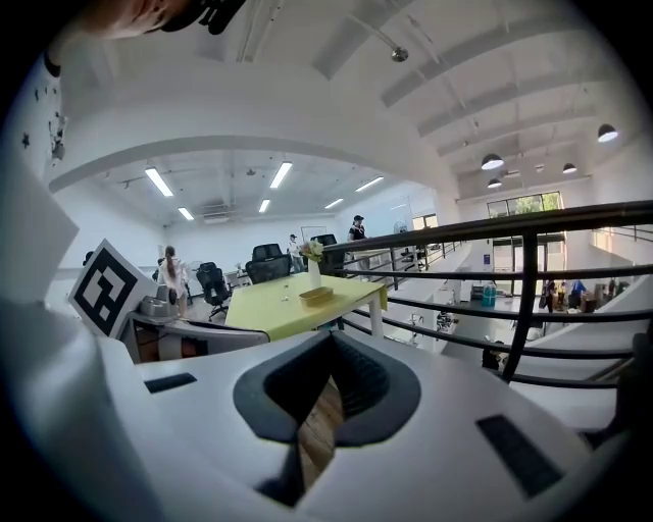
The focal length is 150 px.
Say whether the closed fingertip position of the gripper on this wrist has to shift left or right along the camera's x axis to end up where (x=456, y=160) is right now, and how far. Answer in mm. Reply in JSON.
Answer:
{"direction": "right", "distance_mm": 4075}

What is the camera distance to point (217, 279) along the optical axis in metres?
2.605

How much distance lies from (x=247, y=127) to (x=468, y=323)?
634.4 cm

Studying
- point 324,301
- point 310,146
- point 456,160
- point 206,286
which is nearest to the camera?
point 324,301

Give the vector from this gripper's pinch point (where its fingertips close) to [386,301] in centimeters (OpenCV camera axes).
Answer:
(32.1, 19.9, 72.5)

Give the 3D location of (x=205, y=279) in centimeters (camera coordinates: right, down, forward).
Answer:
(-241.5, 43.9, 247.3)

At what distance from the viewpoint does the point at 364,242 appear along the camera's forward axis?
3.343ft

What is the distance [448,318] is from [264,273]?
192.47 inches

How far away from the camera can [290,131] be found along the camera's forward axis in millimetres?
1316

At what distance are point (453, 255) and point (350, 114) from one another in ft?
14.732

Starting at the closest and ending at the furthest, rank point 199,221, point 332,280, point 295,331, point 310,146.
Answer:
point 295,331
point 332,280
point 310,146
point 199,221

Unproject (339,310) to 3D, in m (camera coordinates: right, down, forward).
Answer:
(0.037, 0.239, 0.667)

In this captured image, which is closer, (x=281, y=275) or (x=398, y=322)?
(x=398, y=322)

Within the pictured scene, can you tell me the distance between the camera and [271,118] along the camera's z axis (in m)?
1.194

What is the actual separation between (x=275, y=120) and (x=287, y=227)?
15.052 ft

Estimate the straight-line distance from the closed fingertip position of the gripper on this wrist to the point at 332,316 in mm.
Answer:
589

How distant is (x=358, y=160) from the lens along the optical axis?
200.1 cm

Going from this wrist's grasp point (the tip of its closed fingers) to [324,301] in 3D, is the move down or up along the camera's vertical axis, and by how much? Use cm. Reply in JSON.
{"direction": "down", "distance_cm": 15.7}

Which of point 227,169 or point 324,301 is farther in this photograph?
point 227,169

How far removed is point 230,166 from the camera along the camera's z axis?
3081 millimetres

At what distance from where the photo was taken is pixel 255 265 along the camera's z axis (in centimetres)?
155.6

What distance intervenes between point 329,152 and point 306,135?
365 millimetres

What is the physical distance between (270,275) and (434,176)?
4.712 metres

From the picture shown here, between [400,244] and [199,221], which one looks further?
[199,221]

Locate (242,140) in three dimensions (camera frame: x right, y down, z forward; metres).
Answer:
(-0.825, -1.092, 1.112)

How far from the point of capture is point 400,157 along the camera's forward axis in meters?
2.533

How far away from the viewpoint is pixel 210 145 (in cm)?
100.6
